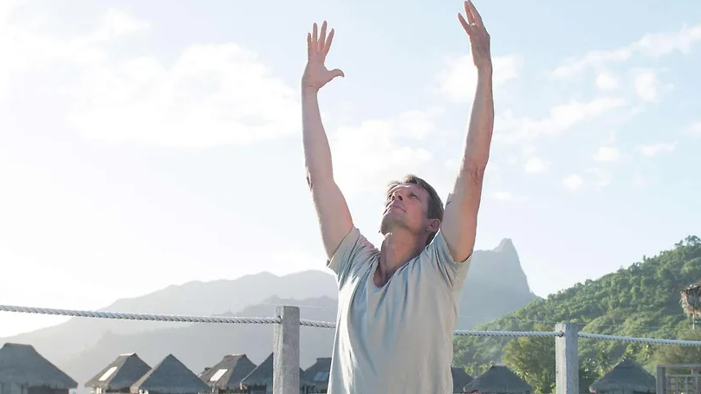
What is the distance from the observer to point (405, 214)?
90.5 inches

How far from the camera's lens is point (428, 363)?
2.13 m

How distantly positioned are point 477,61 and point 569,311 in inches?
2682

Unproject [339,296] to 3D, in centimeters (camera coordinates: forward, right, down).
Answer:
(224, -2, 22)

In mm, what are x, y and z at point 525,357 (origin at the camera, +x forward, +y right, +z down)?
(78330, 13583, 12429)

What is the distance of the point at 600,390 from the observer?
5832 centimetres

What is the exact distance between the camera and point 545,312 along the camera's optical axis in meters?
74.6

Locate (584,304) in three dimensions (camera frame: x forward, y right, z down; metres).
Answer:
(68.03, 15.73, 7.23)

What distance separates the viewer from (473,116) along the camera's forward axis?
2.27 meters

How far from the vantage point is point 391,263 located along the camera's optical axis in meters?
2.26

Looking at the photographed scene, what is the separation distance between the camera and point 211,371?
73.8m

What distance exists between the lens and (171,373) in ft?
179

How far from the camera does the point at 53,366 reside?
151 feet
